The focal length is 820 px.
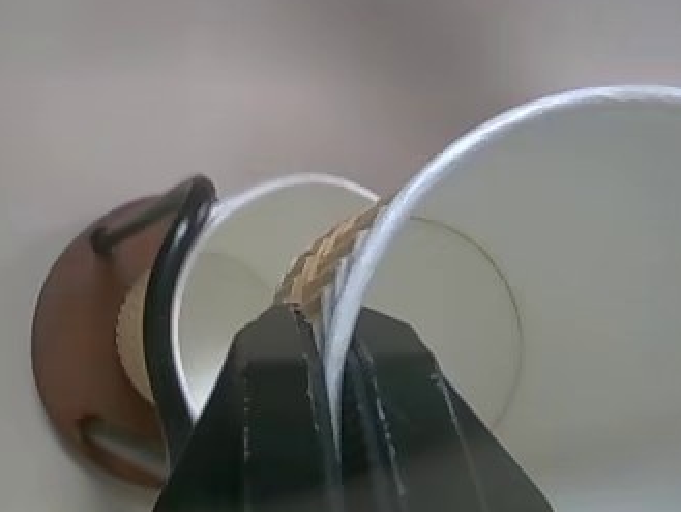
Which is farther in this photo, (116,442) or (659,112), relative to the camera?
(116,442)

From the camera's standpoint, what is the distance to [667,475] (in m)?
0.116

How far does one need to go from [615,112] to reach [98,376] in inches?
8.61

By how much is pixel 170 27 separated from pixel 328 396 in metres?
0.254

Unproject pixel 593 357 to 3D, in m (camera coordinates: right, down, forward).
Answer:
(0.039, 0.016, 0.134)

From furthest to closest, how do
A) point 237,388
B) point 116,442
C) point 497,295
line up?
point 116,442
point 497,295
point 237,388

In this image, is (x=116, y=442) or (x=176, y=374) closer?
(x=176, y=374)

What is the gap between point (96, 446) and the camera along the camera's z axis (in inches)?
10.39

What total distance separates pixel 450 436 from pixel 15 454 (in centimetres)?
22.6

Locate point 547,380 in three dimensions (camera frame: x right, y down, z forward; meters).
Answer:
(0.035, 0.021, 0.144)

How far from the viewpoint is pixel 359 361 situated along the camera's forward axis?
7.7 cm

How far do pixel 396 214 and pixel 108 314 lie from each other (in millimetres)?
208

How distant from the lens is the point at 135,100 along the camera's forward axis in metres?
0.290

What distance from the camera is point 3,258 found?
0.861ft

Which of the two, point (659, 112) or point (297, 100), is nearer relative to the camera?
point (659, 112)

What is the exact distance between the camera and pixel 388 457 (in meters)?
0.067

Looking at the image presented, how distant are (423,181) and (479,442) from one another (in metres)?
0.026

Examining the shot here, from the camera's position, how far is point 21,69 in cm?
27.2

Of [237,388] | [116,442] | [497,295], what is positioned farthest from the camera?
[116,442]

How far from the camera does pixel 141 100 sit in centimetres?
29.1

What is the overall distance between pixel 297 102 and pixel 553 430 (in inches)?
8.19

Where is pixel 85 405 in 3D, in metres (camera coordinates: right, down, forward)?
(-0.084, 0.050, 0.264)

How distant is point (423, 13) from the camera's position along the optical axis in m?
0.354
